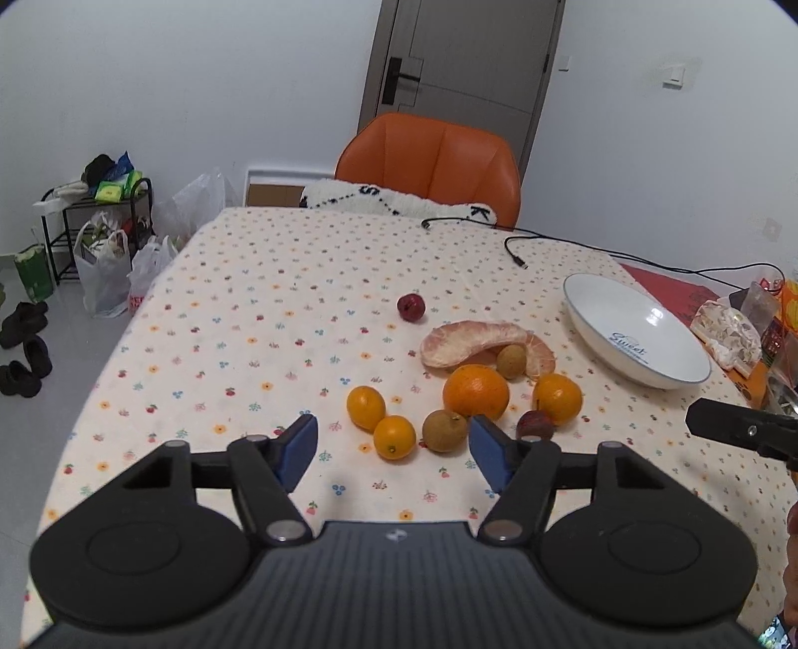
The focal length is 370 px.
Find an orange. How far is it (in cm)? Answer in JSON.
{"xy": [475, 388], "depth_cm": 22.1}
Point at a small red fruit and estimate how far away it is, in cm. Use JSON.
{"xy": [411, 305], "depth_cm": 32.1}
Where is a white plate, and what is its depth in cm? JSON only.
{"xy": [641, 339], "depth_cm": 38.0}
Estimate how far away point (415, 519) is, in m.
0.178
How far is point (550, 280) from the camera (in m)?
0.474
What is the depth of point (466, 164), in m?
0.875
